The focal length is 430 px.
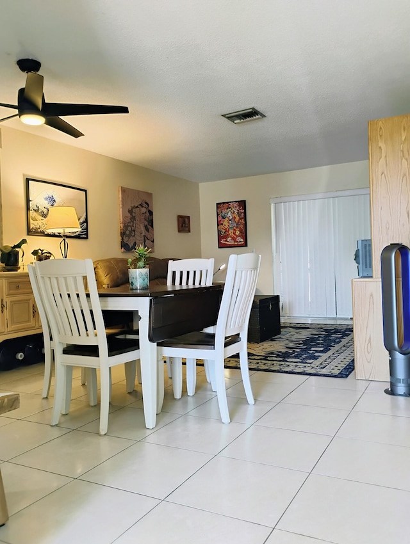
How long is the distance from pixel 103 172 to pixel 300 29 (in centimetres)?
344

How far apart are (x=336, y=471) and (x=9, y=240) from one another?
3.75 m

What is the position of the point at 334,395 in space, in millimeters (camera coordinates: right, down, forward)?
(850, 813, 2797)

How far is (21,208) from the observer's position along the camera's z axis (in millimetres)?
4414

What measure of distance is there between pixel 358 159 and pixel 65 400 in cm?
546

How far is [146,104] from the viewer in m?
3.89

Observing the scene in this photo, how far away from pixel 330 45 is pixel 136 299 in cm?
219

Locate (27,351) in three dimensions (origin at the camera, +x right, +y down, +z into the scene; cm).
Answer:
(-169, 76, 406)

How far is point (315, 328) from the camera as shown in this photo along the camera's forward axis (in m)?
5.84

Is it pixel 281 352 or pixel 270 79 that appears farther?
pixel 281 352

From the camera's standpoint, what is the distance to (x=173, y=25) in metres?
2.64

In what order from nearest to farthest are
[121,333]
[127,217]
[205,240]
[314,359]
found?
1. [121,333]
2. [314,359]
3. [127,217]
4. [205,240]

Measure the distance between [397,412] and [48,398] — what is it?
2264 millimetres

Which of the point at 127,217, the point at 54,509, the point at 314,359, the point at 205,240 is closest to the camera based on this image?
the point at 54,509

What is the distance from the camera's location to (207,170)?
6.77m

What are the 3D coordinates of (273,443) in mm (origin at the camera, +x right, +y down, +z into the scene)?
(330, 830, 2066)

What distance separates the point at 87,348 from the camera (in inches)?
98.0

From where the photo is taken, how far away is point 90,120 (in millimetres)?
4258

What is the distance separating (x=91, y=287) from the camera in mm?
2236

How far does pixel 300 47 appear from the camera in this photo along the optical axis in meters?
2.95

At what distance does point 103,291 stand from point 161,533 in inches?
62.1

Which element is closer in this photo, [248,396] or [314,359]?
[248,396]

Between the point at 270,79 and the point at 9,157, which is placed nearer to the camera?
the point at 270,79
